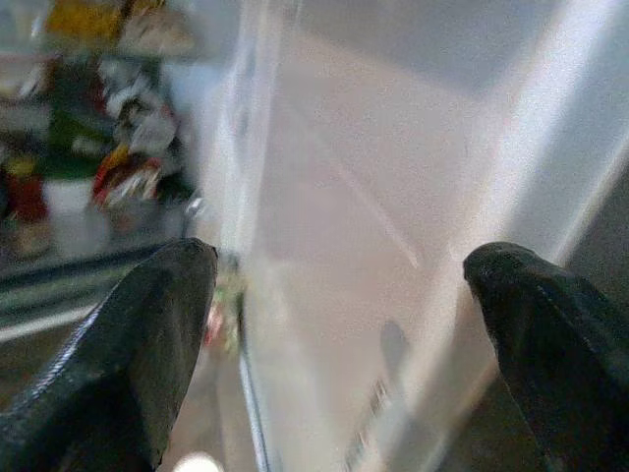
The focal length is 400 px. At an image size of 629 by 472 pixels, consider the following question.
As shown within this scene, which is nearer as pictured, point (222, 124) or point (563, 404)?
point (563, 404)

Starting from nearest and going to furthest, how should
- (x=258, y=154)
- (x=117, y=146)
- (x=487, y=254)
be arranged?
(x=487, y=254) → (x=258, y=154) → (x=117, y=146)

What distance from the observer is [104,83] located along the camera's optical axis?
0.684 metres

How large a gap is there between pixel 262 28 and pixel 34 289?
0.532 m

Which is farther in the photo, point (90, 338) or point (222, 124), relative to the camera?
point (222, 124)

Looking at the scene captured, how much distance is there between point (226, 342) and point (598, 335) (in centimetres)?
50.2

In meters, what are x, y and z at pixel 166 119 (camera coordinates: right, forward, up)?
(-0.245, 0.664, 0.185)

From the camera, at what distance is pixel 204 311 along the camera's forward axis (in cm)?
9.5

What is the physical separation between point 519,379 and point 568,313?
23 millimetres

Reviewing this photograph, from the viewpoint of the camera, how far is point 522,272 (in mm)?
78

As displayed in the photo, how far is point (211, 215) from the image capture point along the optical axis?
687 millimetres

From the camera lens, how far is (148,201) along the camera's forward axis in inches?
27.30

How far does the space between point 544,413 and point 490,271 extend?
0.096 ft

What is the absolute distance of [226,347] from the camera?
0.519 meters

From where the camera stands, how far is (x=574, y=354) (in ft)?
0.210

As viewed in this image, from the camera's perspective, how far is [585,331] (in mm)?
63

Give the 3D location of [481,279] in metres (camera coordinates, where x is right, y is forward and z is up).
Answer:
(0.040, 0.092, -0.012)

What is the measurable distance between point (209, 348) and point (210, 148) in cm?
32.0

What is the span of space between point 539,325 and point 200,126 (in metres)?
0.669

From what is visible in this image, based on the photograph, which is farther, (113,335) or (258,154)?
(258,154)

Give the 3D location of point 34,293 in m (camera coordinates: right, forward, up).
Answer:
(-0.438, 0.621, -0.102)

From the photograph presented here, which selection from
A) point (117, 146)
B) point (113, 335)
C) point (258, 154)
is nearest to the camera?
point (113, 335)

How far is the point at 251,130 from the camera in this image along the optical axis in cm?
54.4
